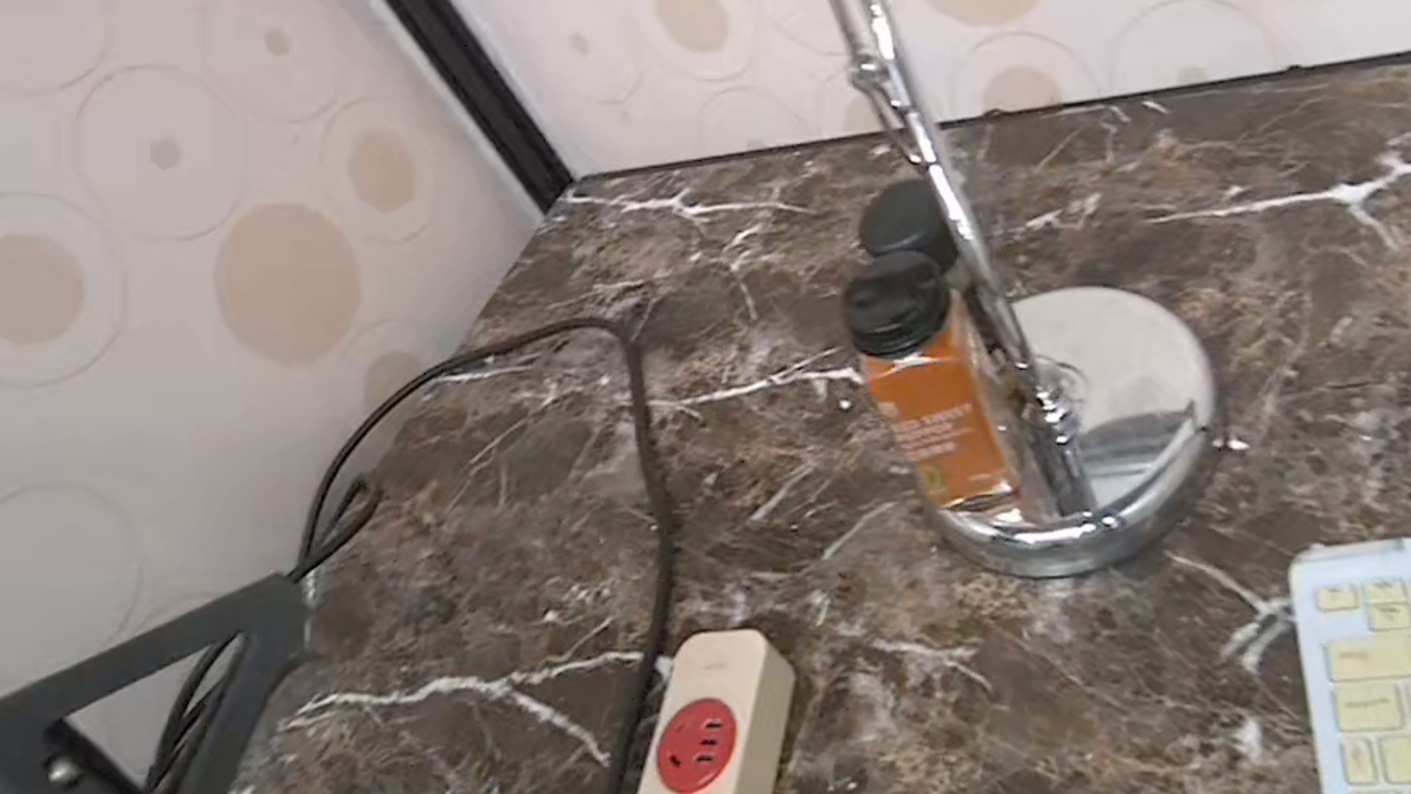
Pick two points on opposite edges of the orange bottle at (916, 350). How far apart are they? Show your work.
True size ≈ 11.0 cm
Opposite edges: (885, 257), (968, 504)
Apparent size = sqrt((968 - 885)^2 + (504 - 257)^2) = 261 px
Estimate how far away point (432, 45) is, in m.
0.84
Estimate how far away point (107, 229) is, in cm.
65.6
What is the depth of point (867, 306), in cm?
41.9
